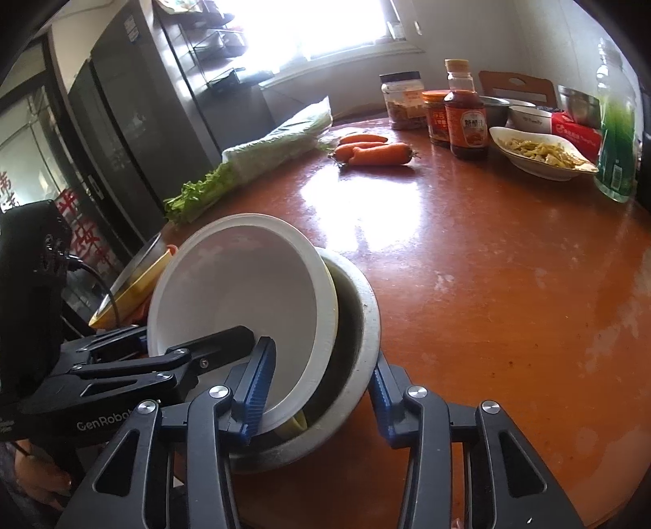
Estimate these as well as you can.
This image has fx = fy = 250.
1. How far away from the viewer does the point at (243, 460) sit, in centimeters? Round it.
8 cm.
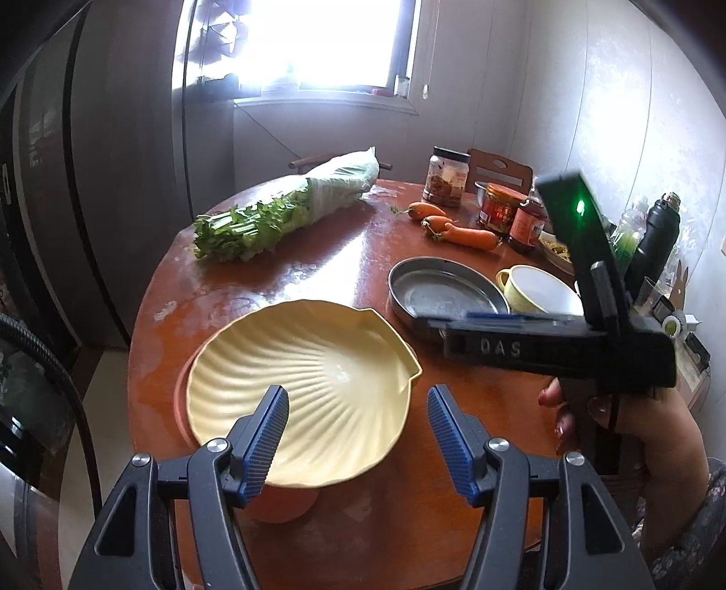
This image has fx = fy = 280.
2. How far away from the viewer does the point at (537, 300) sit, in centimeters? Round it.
31 cm.
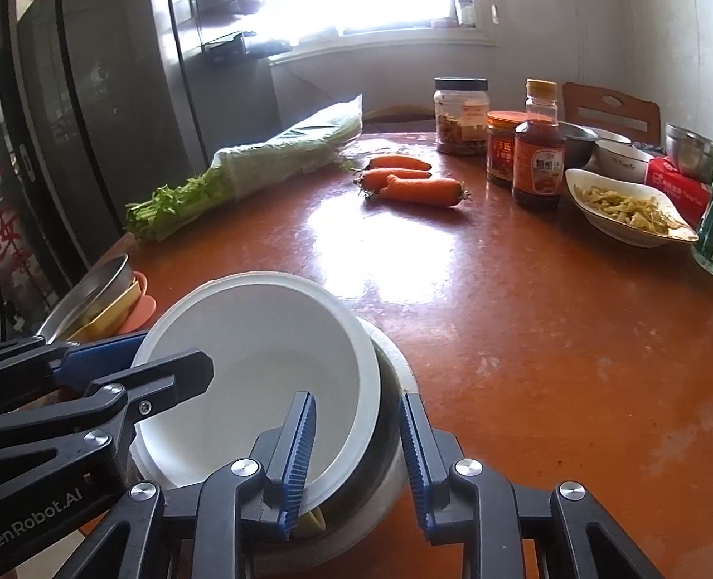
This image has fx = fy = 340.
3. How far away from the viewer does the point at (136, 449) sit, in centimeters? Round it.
10 cm.
